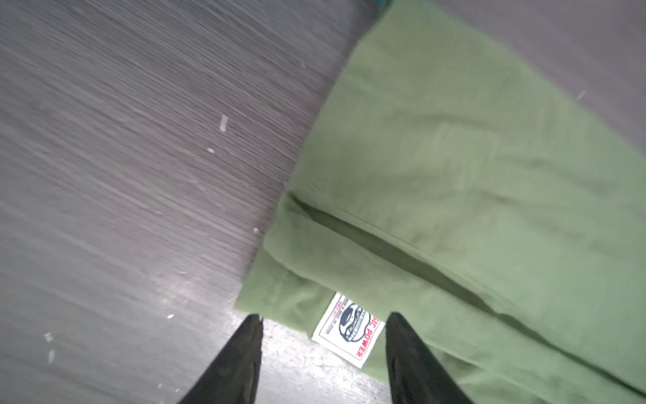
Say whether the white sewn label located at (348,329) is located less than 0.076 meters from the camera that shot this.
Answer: nope
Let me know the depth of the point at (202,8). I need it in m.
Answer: ~0.148 meters
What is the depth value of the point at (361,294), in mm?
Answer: ~160 millimeters
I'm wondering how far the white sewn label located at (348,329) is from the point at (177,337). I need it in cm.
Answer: ~11.1 centimeters
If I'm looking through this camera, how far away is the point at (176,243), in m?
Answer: ~0.156 meters
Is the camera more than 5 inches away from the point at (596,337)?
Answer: yep
